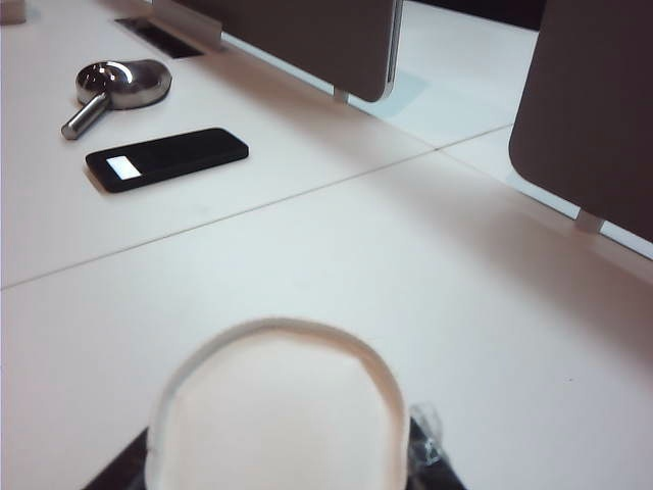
Query: If I drew a straight line from the point at [82, 350] to the black phone at [166, 158], how long would it be? Tell me briefly.
Result: Roughly 26.1 cm.
Query: what depth is the black phone at [166, 158] at
Tell me briefly.
Result: About 51.3 cm from the camera.
Query: Please tell me the depth of the point at [181, 390] as seen from the camera. Tell me briefly.
Result: 9.7 cm or so.
Query: What is the distance between the camera and the point at [349, 381]? Answer in a sentence.
Result: It's about 10.2 cm away.
Query: For this image, determine the depth of the point at [98, 412]. Tell me briefly.
Result: 27.6 cm from the camera.
Query: Depth-wise, the point at [142, 192] or the point at [485, 273]: which comes first? Tell me briefly.
Result: The point at [485, 273], by the look of it.
Query: How far would I have to move to get from the point at [485, 273] to the point at [142, 192] in a straight line? Tell me briefly.
Result: Around 34.4 cm.
